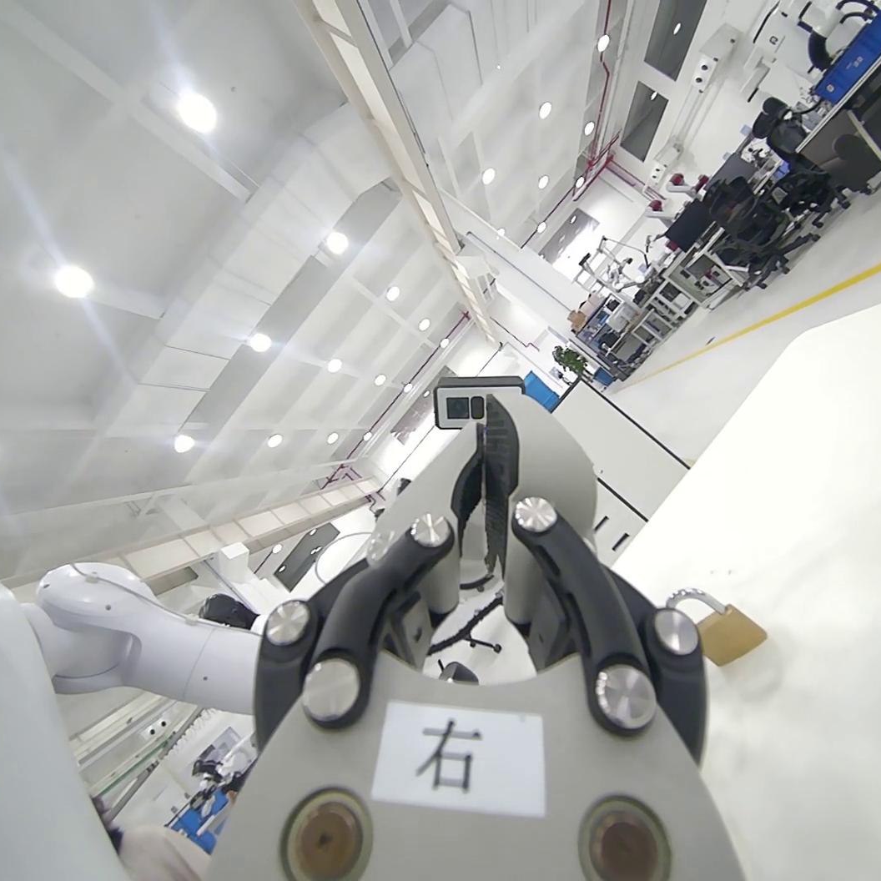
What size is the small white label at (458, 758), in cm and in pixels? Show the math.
Physical span ~ 2.4 cm
Endpoints: (380, 751), (544, 767)
Apparent span = sqrt((544 - 380)**2 + (767 - 751)**2) = 165 px
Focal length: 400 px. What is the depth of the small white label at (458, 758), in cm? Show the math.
Distance = focal length * physical span / apparent span = 400 * 2.4 / 165 = 5.8 cm
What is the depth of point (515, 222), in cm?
679.5
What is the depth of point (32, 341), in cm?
283.8
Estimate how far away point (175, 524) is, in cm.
536.9
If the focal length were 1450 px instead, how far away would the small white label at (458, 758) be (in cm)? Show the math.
Distance = focal length * physical span / apparent span = 1450 * 2.4 / 165 = 21.1 cm
